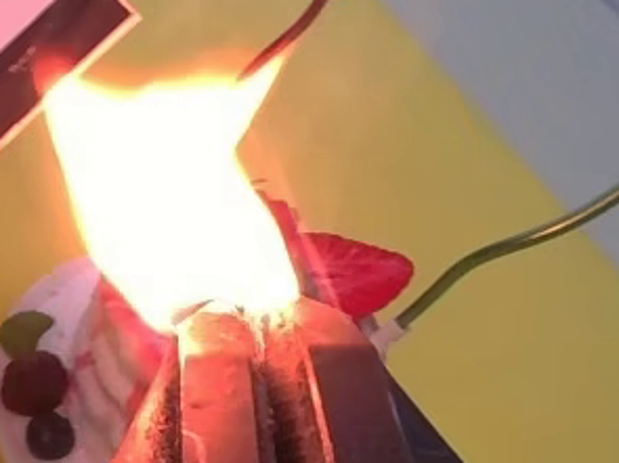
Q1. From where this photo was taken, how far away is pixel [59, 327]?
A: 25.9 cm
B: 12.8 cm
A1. A

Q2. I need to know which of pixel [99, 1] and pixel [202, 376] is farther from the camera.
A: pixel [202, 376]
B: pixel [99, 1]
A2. B

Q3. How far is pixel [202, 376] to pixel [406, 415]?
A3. 1.9 cm

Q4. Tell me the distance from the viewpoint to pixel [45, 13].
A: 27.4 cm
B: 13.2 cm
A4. B

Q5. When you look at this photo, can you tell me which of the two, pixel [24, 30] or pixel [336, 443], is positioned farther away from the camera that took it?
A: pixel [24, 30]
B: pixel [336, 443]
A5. A

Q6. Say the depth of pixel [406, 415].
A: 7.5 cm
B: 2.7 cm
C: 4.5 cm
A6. A

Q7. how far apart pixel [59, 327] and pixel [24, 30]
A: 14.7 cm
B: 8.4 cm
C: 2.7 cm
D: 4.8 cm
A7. A

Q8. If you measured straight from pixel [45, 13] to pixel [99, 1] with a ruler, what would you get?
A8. 0.9 cm

